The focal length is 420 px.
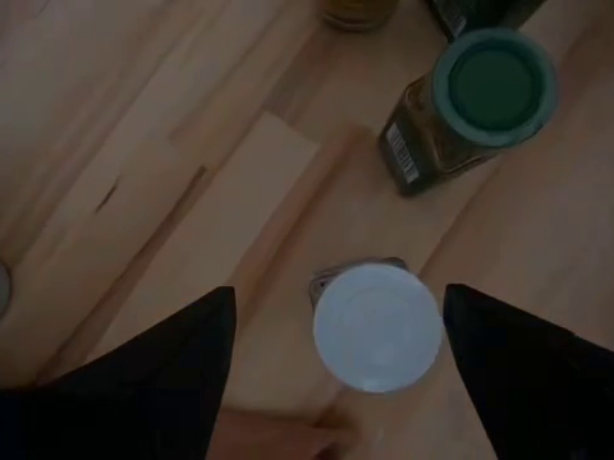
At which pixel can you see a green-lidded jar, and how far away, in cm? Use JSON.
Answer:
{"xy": [491, 83], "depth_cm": 15.1}

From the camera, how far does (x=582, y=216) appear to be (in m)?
0.252

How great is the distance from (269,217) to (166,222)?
64 mm

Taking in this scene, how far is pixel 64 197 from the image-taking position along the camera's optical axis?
261mm

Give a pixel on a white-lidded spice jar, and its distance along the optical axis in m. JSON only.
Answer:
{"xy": [376, 325], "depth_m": 0.141}

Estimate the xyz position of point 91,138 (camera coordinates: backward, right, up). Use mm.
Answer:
(-262, -138, 58)

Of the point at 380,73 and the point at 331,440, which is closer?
the point at 331,440

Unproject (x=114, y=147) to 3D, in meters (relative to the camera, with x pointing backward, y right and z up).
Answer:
(-0.262, -0.122, 0.052)

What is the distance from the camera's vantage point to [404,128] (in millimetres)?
193

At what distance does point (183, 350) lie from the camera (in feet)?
0.231

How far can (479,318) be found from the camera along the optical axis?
0.088 meters

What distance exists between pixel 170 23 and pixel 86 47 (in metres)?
0.057

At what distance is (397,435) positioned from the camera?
0.813ft

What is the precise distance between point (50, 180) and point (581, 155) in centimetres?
33.3

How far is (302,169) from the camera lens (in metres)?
0.258

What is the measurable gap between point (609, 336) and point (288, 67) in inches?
10.11

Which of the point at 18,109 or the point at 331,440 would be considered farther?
the point at 18,109

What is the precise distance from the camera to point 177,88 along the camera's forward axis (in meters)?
0.262
